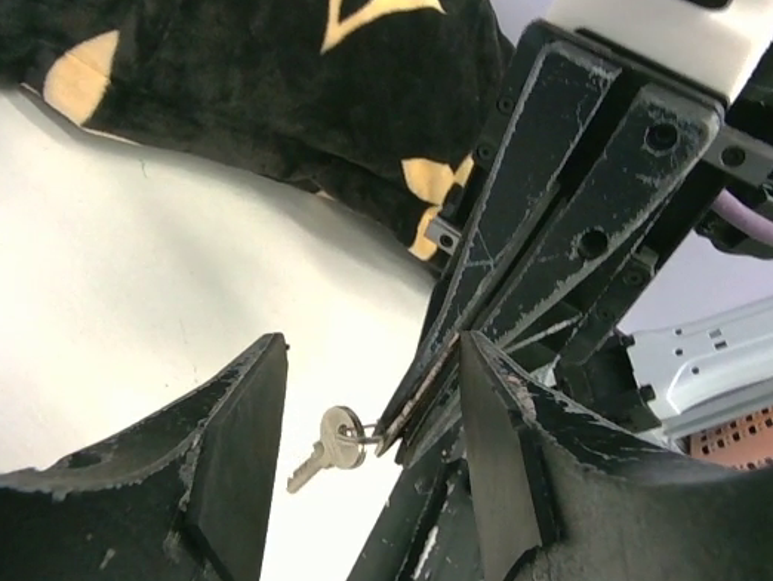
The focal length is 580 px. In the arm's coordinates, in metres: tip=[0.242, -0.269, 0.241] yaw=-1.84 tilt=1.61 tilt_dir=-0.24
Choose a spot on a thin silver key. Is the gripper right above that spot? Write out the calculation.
Thin silver key: pixel (335, 452)
Going straight down, the gripper lands at: (81, 553)
Error right in the picture ≈ 0.017 m
Error up in the picture ≈ -0.012 m (measured in the arm's xy plane; from this camera angle, the point appears above the landing spot)
Picture right, in the arm's axes = (cos(yaw), sin(yaw)) = (cos(-1.84), sin(-1.84)) = (-0.266, -0.964)
Picture up, in the arm's axes = (-sin(yaw), cos(yaw)) = (0.964, -0.266)
Move = error right × picture right + error up × picture up = 0.017 × (-0.266, -0.964) + (-0.012) × (0.964, -0.266) = (-0.016, -0.013) m
New position = tip + move = (0.242, -0.269) + (-0.016, -0.013) = (0.226, -0.282) m
Length of the move = √((-0.016)² + (-0.013)²) = 0.021 m
Lined up (within 0.02 m)? 0.021 ≥ 0.02, so no
